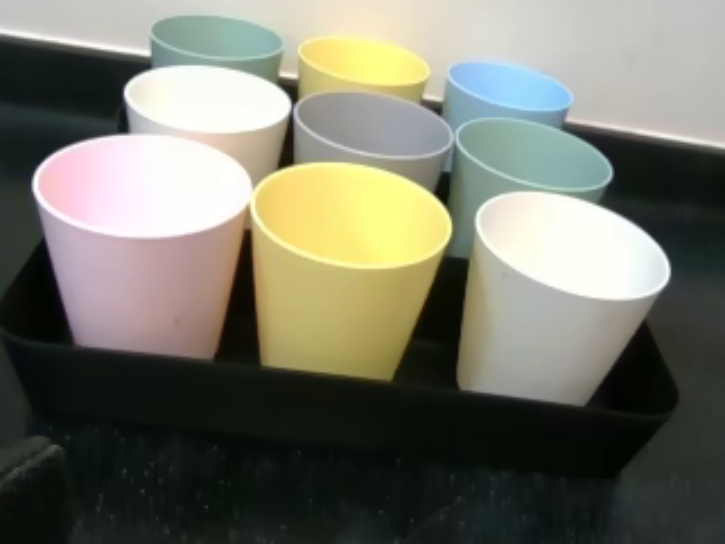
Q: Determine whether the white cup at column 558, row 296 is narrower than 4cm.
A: no
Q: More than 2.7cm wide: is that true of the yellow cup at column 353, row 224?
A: yes
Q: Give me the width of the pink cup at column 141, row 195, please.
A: The pink cup at column 141, row 195: about 6.5cm.
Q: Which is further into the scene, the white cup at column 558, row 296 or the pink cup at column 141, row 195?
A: I think the pink cup.
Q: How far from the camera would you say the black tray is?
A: 27.8cm, roughly.
